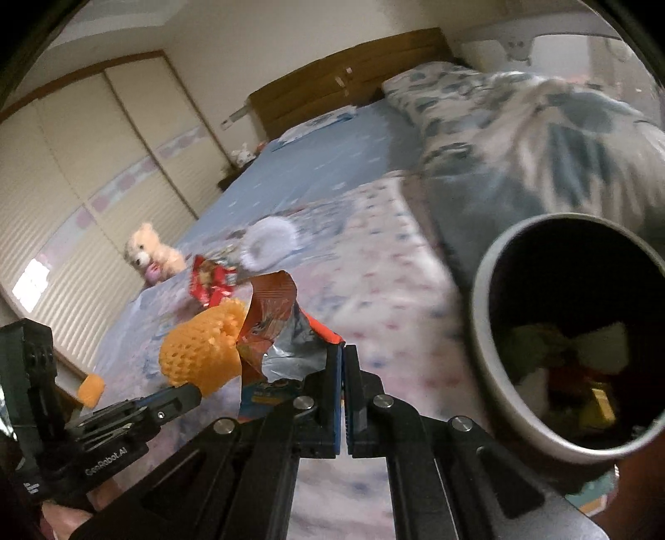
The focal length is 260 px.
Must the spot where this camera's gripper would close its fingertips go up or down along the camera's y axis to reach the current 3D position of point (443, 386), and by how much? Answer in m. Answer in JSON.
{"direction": "down", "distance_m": 0.025}

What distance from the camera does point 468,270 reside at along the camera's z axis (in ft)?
0.832

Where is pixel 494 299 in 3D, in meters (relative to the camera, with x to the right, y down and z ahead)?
(0.115, 0.010, 0.164)

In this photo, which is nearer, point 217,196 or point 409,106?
point 409,106

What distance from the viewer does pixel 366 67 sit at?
147.8 cm

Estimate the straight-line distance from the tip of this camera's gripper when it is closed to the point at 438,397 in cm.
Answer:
6.7

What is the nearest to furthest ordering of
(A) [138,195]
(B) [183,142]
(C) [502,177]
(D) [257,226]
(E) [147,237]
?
1. (C) [502,177]
2. (D) [257,226]
3. (E) [147,237]
4. (A) [138,195]
5. (B) [183,142]

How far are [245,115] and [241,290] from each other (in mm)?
2381

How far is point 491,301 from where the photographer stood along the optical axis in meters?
0.155

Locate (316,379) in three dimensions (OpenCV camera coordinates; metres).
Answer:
(-0.009, 0.037, 0.097)

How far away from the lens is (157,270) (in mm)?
568

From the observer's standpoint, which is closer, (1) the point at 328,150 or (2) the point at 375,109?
(1) the point at 328,150

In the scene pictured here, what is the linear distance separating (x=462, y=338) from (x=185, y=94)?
2.955m

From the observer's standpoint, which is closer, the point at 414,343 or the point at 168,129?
the point at 414,343

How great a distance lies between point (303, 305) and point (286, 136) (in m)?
1.905

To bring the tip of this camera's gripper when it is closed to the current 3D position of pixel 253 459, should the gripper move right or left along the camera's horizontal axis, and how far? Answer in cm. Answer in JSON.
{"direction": "left", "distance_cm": 2.3}

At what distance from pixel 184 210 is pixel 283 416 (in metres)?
2.190

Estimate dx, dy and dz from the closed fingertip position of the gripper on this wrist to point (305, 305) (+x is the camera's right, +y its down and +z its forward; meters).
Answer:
(-0.033, -0.017, 0.119)

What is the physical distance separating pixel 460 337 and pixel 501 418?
0.207 ft

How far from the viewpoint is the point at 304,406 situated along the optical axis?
0.076 m

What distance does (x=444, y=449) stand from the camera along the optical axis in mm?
60

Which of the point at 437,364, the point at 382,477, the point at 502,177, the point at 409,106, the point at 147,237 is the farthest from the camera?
the point at 409,106

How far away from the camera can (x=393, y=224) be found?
0.909 feet

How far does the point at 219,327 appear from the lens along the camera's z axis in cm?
14.7

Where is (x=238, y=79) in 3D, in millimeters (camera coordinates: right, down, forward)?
(-915, -1886, 1640)

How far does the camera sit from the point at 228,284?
322mm

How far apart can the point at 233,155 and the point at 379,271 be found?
2.369 meters
